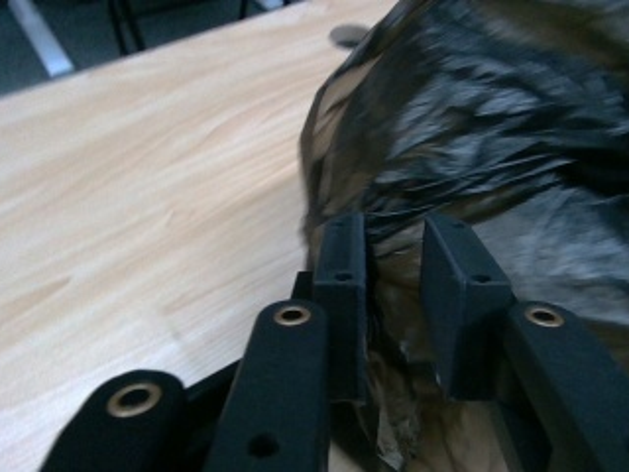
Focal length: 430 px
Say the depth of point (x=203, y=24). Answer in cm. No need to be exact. 156cm
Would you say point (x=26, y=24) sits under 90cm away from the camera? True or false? False
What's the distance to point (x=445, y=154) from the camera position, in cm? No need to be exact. 12cm
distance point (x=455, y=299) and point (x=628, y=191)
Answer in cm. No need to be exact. 9cm
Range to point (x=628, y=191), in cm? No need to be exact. 13cm
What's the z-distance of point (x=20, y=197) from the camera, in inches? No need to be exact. 12in
